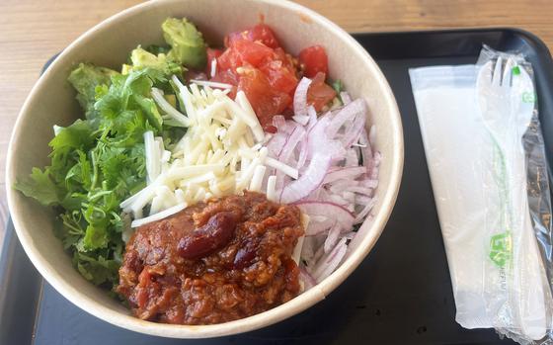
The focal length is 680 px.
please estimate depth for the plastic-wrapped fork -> The plastic-wrapped fork has a depth from the camera of 32.3 centimetres.
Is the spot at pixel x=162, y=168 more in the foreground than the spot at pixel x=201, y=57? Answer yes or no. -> yes
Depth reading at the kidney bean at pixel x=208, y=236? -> The depth at the kidney bean at pixel x=208, y=236 is 26.4 centimetres.
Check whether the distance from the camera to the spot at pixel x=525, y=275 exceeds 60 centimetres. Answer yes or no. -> no
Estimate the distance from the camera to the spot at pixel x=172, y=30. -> The distance from the camera to the spot at pixel x=172, y=30 comes out to 32.6 centimetres.
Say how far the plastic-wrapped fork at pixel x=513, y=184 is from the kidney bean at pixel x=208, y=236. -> The 3D distance between the plastic-wrapped fork at pixel x=513, y=184 and the kidney bean at pixel x=208, y=236 comes to 15.3 centimetres.
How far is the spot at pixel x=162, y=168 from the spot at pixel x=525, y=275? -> The distance from the spot at pixel x=162, y=168 to the spot at pixel x=525, y=275 is 16.7 centimetres.
